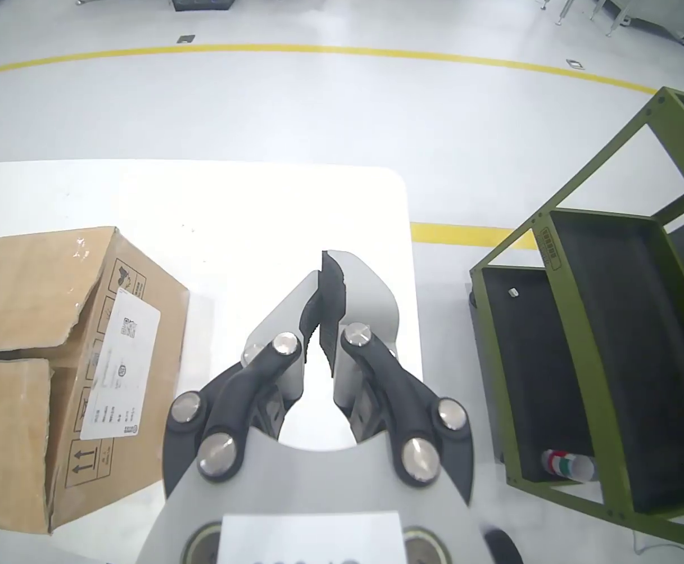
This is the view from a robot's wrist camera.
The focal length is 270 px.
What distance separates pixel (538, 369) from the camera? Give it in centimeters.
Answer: 83.9
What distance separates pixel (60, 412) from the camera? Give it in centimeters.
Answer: 17.4
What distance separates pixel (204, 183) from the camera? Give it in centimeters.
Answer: 45.6
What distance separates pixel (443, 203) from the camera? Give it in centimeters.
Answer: 126.2
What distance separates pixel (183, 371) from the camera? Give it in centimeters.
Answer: 34.2
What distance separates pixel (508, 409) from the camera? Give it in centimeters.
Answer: 77.6
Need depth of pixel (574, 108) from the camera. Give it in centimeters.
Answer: 166.3
